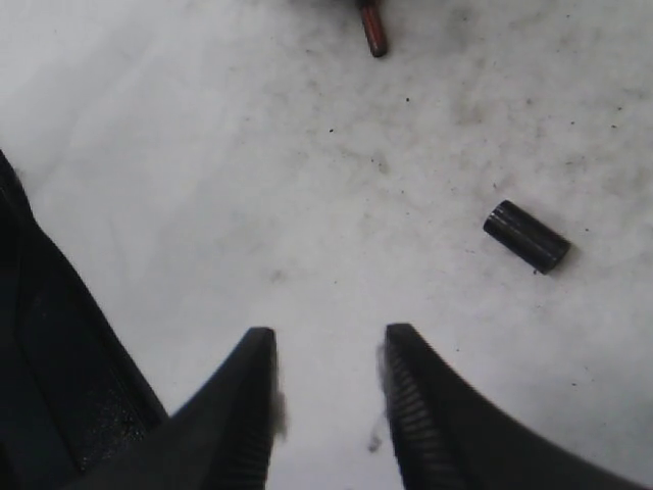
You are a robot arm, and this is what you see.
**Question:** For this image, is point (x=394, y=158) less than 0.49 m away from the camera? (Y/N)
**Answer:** Y.

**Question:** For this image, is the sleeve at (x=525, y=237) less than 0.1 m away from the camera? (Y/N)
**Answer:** N.

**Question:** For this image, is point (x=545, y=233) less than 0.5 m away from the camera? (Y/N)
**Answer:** Y.

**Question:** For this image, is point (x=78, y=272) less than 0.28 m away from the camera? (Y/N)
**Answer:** N.

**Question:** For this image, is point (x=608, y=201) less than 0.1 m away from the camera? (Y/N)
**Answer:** N.

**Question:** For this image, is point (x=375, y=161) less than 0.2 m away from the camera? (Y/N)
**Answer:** N.

